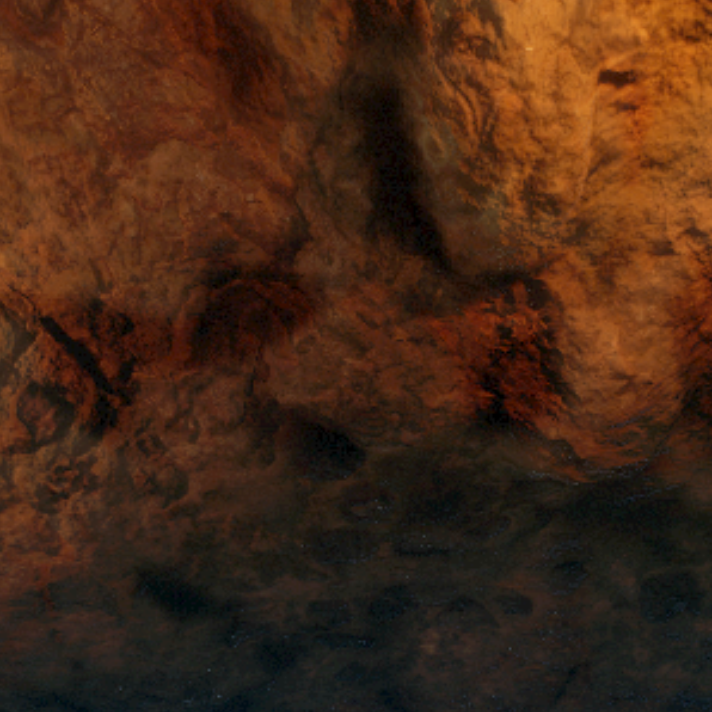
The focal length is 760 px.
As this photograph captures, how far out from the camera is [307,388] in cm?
423

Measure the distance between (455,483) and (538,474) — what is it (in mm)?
673

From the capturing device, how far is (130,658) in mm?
6298

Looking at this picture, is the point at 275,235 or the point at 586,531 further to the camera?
the point at 586,531

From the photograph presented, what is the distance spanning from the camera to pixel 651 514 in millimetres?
5221

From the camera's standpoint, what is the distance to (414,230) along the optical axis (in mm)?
3735

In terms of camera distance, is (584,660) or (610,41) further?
(584,660)

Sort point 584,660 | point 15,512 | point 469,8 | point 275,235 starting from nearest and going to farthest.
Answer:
point 469,8
point 275,235
point 15,512
point 584,660

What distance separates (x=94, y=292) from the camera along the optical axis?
14.8 ft

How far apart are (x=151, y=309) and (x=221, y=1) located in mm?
1626

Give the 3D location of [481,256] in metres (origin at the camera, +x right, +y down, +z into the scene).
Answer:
(0.59, -0.43, 3.58)

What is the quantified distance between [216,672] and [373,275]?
4.58 metres

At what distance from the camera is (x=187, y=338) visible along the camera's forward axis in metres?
4.69

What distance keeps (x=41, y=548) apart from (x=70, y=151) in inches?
108

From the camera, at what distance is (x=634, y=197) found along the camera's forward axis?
3560 millimetres

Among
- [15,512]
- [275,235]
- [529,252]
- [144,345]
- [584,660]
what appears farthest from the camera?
[584,660]

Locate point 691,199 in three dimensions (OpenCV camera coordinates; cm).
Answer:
(155, -69, 353)

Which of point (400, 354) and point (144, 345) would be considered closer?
point (400, 354)

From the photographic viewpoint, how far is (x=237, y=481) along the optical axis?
5025 mm

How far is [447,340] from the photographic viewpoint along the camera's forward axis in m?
4.03

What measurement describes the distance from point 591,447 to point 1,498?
12.4 feet

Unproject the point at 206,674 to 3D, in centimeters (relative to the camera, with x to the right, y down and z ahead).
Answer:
(-136, 294, 675)

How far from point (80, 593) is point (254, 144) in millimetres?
3630
